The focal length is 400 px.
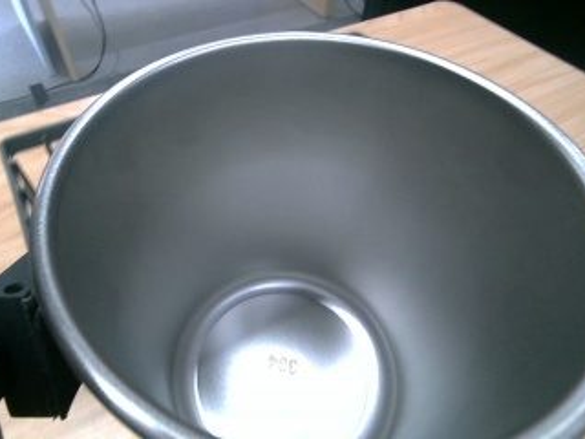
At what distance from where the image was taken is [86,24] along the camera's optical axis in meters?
1.63

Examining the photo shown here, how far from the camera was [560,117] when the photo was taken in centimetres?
41.1

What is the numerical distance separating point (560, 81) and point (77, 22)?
1852 millimetres

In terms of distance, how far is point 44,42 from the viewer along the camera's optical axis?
1519 millimetres

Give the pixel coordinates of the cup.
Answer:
[328, 256]

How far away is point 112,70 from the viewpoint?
1.48 metres

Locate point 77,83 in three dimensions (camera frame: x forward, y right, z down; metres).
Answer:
(1.416, -0.810, -0.514)

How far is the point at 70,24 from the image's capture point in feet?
5.34

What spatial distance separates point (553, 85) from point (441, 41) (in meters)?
0.13

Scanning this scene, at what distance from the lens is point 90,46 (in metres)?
1.54

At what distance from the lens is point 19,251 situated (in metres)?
0.26

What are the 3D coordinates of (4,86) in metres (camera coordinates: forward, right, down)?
(1.369, -1.073, -0.495)

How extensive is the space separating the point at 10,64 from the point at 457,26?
166.5 centimetres

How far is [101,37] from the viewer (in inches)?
62.50
